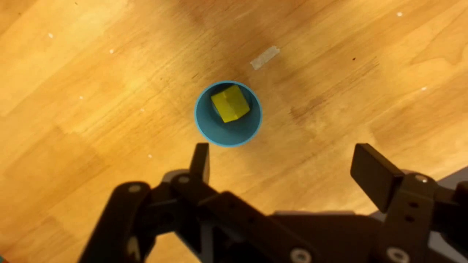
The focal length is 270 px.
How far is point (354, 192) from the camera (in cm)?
44.1
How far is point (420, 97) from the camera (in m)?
0.391
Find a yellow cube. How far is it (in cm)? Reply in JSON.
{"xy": [231, 104], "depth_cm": 35.7}
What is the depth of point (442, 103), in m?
0.392
